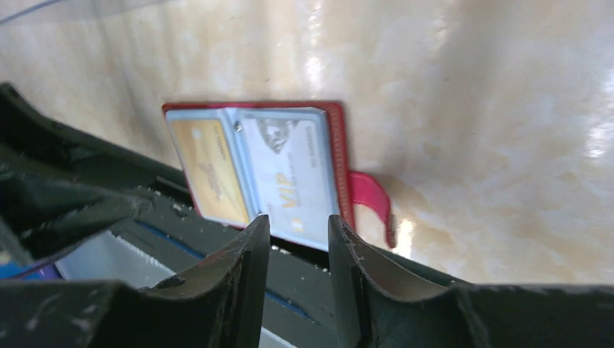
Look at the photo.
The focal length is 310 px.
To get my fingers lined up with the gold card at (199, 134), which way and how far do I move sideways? Best guess: 74 millimeters left.
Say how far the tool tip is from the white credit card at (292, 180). 51 millimeters away.
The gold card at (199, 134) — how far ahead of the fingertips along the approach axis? About 90 millimeters, forward only.
